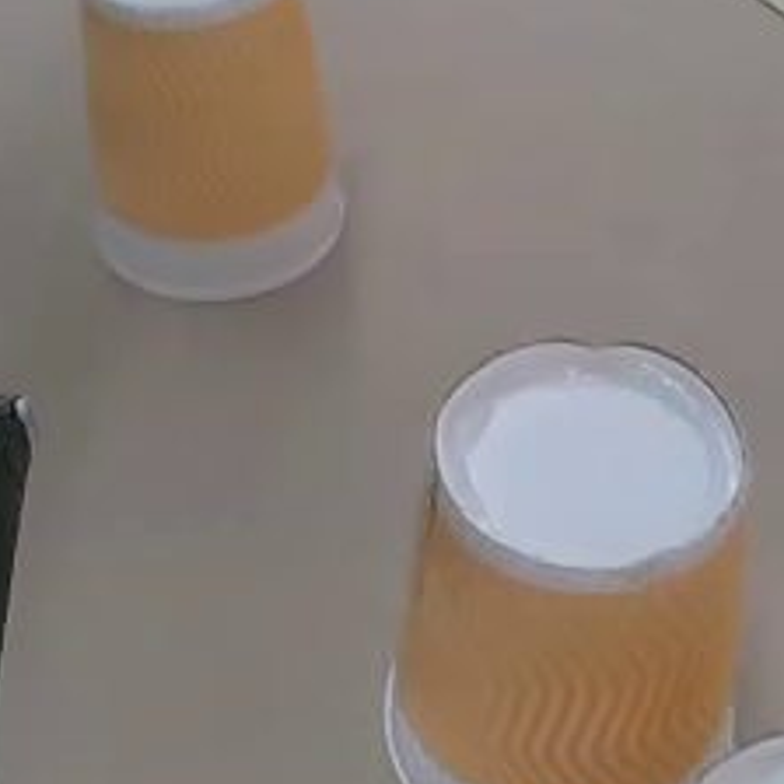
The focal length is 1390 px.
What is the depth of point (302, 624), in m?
0.307
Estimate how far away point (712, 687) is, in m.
0.251
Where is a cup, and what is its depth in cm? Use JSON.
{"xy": [208, 110], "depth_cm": 35.0}
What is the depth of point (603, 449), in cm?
23.7
